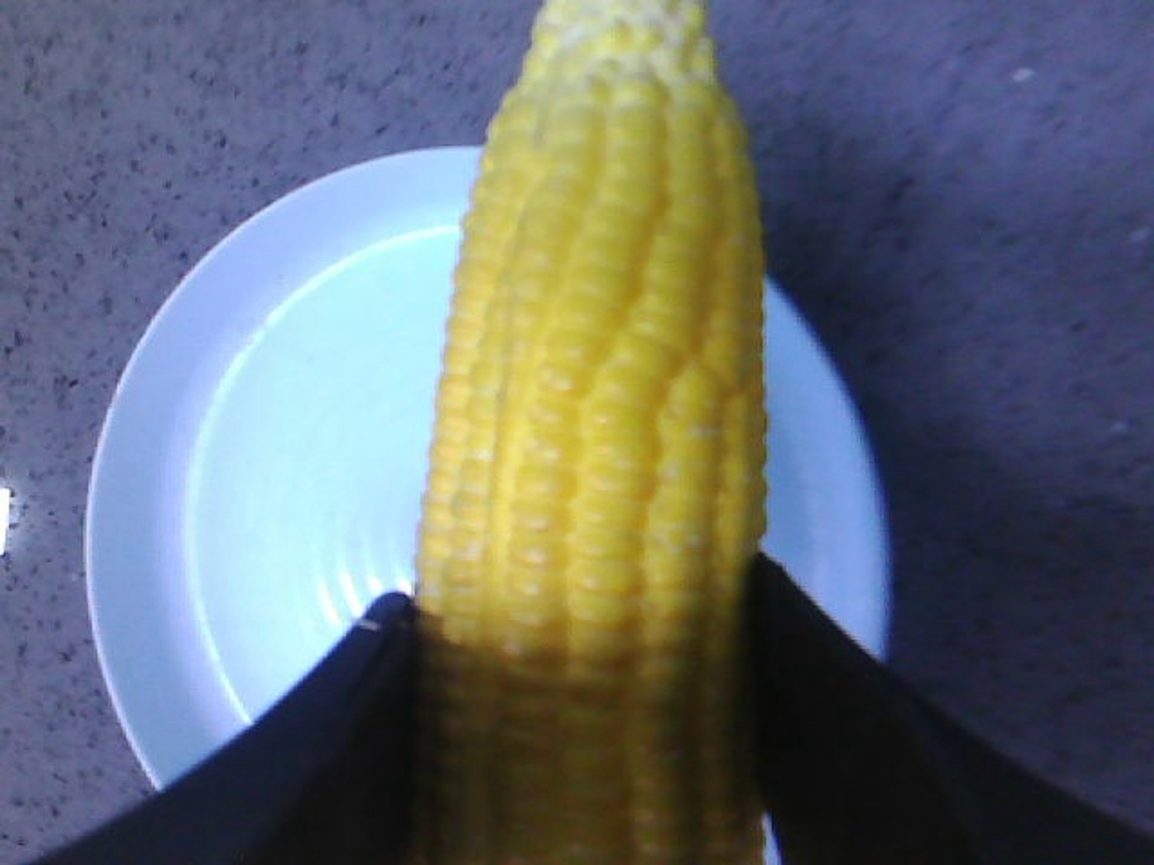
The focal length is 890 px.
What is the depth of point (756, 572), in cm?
11.2
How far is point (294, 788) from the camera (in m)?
0.07
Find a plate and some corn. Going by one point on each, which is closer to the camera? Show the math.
Plate: at (258, 473), depth: about 23.0 cm
Corn: at (595, 514), depth: about 10.3 cm
Comparison: 10.3 < 23.0
Closer: corn
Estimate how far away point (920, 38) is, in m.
0.21
